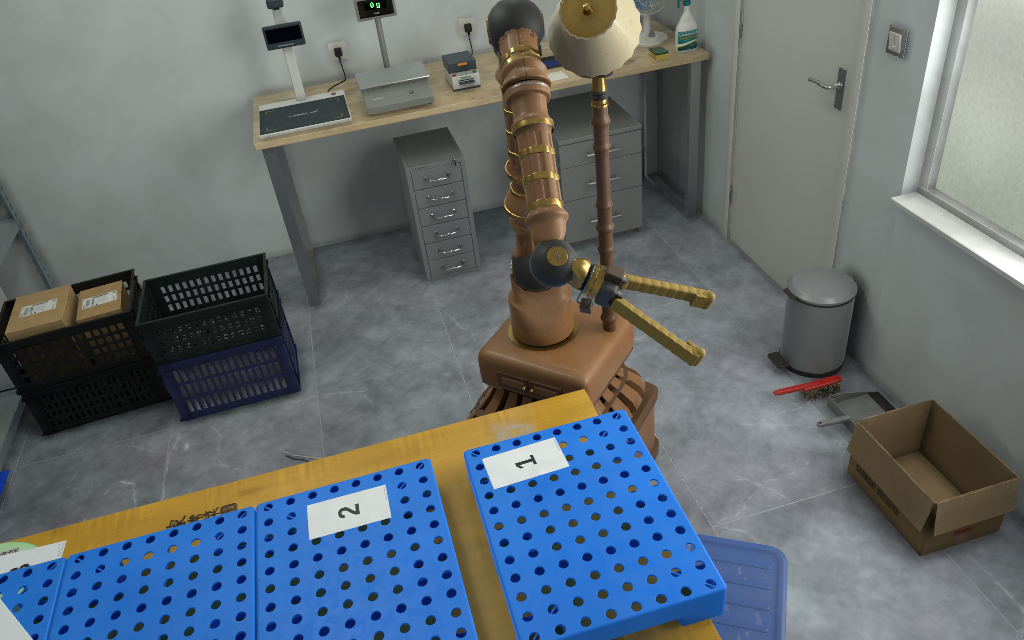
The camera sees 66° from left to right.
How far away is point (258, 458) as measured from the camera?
306.6cm

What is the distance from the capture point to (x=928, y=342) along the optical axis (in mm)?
2695

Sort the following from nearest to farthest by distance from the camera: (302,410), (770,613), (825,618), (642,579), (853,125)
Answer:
(642,579) < (770,613) < (825,618) < (853,125) < (302,410)

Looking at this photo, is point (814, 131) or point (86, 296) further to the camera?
point (86, 296)

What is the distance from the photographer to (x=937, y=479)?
8.629 feet

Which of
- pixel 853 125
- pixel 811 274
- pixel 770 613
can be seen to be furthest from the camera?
pixel 811 274

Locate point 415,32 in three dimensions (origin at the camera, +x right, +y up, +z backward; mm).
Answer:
(-476, 1417, -3896)

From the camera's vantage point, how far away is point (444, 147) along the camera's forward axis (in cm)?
376.1

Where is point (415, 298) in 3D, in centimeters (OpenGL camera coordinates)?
(-47.1, 10.5, -386.2)

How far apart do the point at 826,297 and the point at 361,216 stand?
2.509 m

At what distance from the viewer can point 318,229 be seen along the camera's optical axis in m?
4.330

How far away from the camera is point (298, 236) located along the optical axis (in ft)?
12.031

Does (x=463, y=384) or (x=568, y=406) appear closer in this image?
(x=568, y=406)

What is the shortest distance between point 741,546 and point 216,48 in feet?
10.342

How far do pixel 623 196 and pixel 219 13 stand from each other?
2086 millimetres

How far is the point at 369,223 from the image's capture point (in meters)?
4.391

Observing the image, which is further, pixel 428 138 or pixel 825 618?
pixel 428 138

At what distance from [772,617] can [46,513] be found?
8.444 ft

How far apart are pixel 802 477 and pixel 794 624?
57.7 centimetres

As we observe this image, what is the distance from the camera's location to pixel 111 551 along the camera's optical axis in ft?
5.635

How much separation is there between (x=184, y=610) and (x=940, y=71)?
2.525 meters

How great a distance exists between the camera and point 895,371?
9.557ft

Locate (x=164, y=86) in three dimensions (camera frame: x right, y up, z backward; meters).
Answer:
(-1.639, 1.101, -3.729)
